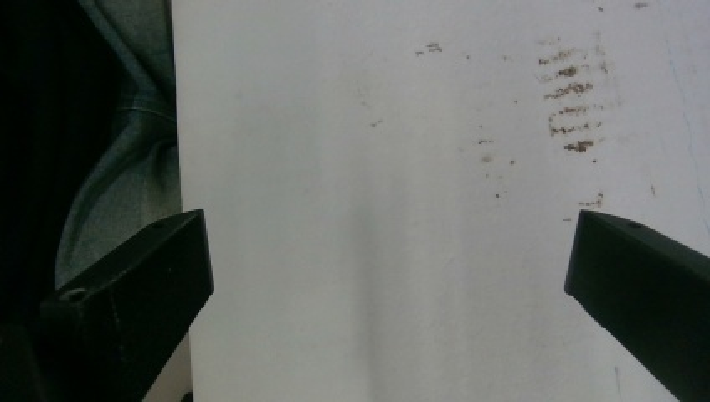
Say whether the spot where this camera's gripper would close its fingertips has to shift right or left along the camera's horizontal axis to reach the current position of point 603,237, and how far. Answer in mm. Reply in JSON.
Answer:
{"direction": "right", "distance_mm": 49}

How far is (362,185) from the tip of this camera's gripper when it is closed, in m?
0.10

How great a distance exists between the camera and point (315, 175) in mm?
217

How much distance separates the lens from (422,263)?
209mm

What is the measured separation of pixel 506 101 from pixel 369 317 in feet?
0.49

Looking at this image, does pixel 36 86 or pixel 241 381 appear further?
pixel 36 86

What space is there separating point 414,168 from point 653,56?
6.16 inches

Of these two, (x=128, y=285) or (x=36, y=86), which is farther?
(x=36, y=86)

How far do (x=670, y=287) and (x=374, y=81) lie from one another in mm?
183

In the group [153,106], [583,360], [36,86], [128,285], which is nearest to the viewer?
[128,285]

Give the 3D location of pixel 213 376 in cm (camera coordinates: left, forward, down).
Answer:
(8.1, 20.8, 10.1)

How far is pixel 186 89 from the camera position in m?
0.23

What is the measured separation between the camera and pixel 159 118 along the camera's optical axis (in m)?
0.35

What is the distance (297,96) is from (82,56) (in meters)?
0.22

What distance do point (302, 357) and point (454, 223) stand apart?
0.12 metres

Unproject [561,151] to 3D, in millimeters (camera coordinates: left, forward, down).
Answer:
(-121, 211, -28)

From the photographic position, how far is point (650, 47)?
0.21 m

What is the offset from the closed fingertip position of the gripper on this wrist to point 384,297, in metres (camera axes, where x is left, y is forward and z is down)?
(-0.008, 0.096, 0.049)

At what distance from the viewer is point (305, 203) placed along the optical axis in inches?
8.49

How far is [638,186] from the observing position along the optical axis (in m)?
0.21

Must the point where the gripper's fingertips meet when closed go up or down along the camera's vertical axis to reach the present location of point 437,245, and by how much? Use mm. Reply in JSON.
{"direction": "down", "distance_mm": 19}

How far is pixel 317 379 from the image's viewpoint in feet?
0.67

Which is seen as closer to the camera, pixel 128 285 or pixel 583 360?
pixel 128 285

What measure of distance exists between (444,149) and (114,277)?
184 millimetres

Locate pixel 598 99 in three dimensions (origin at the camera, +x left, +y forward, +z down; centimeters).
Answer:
(-14.4, 21.3, -5.9)

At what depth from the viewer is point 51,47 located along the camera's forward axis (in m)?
0.29

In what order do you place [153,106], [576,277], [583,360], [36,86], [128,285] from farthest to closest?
[153,106]
[36,86]
[583,360]
[576,277]
[128,285]
